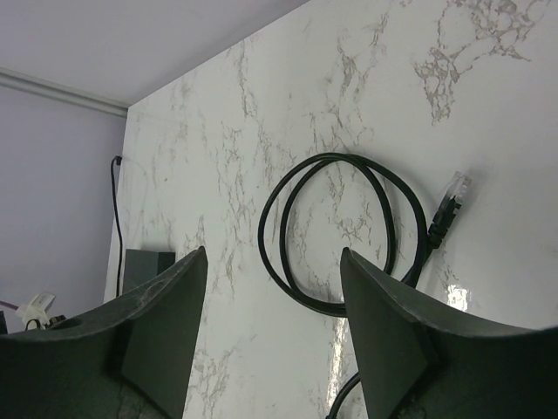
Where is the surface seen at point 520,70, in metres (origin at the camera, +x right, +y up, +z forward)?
(0.132, 0.076, 0.183)

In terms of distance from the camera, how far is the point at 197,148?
478 millimetres

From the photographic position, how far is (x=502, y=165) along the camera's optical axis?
0.185m

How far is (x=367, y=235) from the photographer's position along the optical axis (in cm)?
24.7

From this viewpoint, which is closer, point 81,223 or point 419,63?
point 419,63

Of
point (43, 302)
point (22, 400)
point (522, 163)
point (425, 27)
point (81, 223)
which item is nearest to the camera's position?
point (22, 400)

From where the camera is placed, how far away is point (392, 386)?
85 mm

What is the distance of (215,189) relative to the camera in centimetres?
42.6

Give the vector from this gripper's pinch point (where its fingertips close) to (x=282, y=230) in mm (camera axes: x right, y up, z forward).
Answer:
(6, 2, 160)

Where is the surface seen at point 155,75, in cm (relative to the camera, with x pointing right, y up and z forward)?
(-21.2, 23.4, 59.0)

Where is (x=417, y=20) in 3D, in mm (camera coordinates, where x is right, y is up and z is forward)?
(97, 132, 235)

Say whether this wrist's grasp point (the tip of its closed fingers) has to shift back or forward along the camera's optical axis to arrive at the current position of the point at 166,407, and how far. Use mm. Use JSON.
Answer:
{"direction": "back", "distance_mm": 55}

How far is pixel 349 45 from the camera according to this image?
11.04 inches

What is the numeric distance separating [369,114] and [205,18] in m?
0.256

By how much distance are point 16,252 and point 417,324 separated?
863 millimetres

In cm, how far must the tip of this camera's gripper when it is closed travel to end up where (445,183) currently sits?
12.6

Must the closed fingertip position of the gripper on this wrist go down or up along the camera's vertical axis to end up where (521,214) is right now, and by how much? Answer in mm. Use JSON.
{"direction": "up", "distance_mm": 19}

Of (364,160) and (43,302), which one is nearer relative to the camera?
(364,160)

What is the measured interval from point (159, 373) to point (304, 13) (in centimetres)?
34.1

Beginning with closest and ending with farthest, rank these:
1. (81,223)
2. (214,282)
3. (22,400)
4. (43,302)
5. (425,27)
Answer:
(22,400) → (425,27) → (214,282) → (43,302) → (81,223)

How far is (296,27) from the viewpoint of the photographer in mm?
337

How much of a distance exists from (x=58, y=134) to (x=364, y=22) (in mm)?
724

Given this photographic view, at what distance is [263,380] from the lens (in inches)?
12.49

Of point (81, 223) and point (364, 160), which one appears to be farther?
point (81, 223)

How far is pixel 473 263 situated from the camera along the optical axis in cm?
19.0

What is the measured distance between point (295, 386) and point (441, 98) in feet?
0.811
